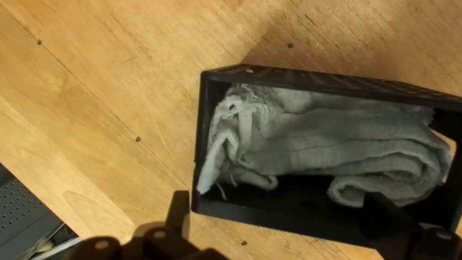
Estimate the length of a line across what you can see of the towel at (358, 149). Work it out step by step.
Physical span ≈ 13.2 cm
Edges: (208, 137), (452, 158)
Span in pixels = √((452 − 208)² + (158 − 137)²) = 245 px
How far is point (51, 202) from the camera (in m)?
0.38
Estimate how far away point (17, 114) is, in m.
0.35
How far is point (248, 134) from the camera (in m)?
0.20
